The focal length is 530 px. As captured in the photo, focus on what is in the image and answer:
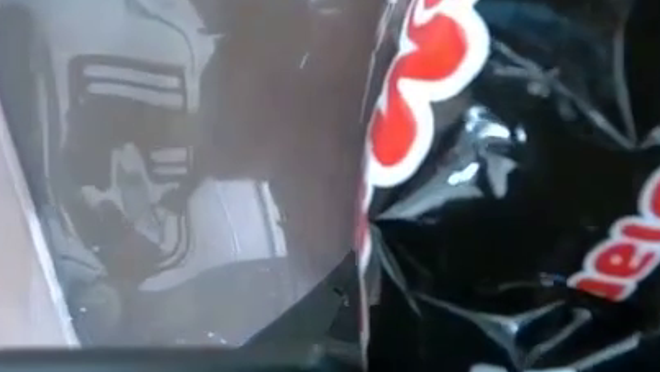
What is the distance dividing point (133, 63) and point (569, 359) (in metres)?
0.13

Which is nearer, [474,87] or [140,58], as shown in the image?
[474,87]

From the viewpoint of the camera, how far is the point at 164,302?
16.7cm

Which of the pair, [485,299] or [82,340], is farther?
[82,340]

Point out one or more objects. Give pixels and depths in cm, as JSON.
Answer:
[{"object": "dark packet", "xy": [642, 105], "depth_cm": 5.3}]

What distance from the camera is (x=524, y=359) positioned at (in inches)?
2.35

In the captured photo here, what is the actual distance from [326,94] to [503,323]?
0.356 ft

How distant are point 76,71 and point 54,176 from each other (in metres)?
0.03

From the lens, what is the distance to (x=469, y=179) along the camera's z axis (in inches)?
2.35

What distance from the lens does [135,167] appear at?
153 millimetres

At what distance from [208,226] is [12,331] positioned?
0.06 m

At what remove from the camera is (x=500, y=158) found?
58 mm

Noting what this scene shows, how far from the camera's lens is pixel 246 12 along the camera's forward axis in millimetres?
147

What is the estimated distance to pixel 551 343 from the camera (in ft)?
0.20

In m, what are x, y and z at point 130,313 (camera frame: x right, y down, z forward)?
(-0.057, 0.037, 0.165)

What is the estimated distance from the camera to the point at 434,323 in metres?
0.06

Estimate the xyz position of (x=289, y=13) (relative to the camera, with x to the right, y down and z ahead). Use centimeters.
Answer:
(-1.1, -4.8, 14.9)

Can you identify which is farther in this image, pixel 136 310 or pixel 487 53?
pixel 136 310
